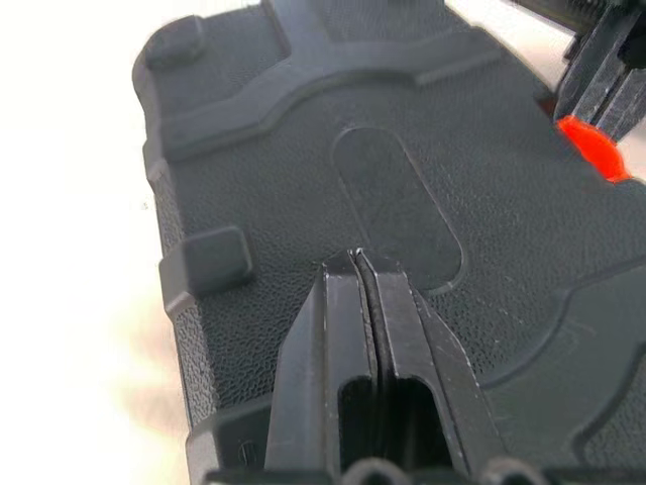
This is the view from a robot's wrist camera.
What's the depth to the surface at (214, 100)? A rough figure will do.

The depth is 5 inches.

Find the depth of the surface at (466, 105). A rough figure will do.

Close to 5 inches.

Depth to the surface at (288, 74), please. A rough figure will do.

Roughly 5 inches.

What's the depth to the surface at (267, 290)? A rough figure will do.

It's 4 inches away.

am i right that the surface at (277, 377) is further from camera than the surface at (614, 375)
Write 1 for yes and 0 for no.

0

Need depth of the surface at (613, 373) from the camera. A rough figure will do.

Its depth is about 3 inches.

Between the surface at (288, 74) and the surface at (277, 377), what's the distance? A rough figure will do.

About 4 inches apart.

